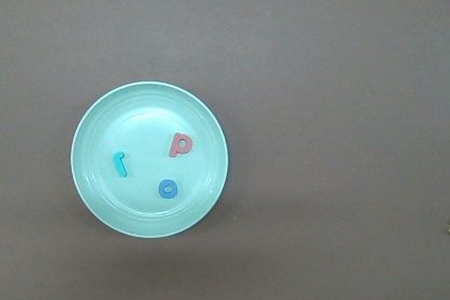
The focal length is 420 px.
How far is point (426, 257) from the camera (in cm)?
57.1
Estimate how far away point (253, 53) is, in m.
0.53
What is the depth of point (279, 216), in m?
0.56
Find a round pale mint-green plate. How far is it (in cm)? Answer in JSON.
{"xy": [123, 161], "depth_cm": 54.9}
